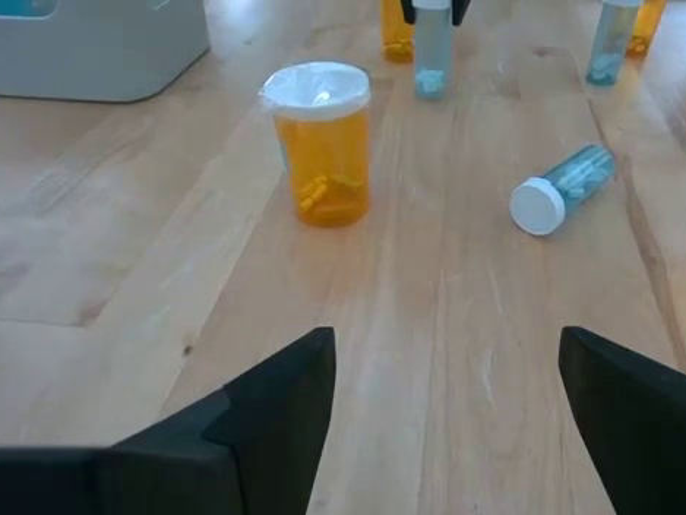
Ranking the objects by how close they appear to the image's bottom edge, closest first, does the pale blue bottle @ (619, 21) rank above the white cap @ (539, 207)?
=> no
Suppose the image is mirrored top-to-bottom; is the white cap @ (539, 207) then positioned lower in it than the pale blue bottle @ (619, 21)?
=> no
